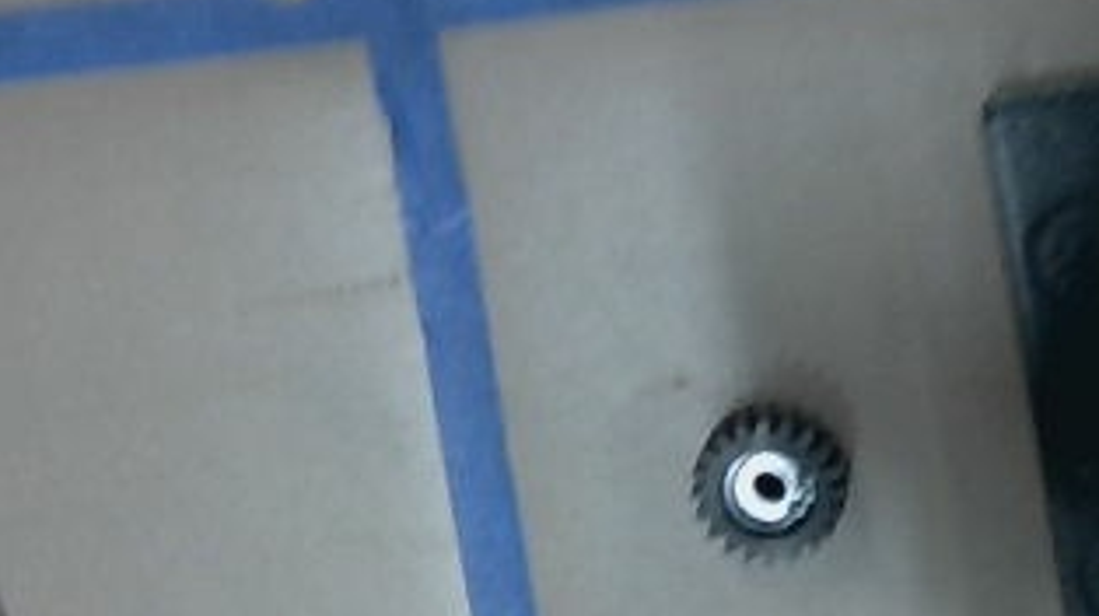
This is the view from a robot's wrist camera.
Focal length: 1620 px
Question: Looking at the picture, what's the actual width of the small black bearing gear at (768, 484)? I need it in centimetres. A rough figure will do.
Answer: 2

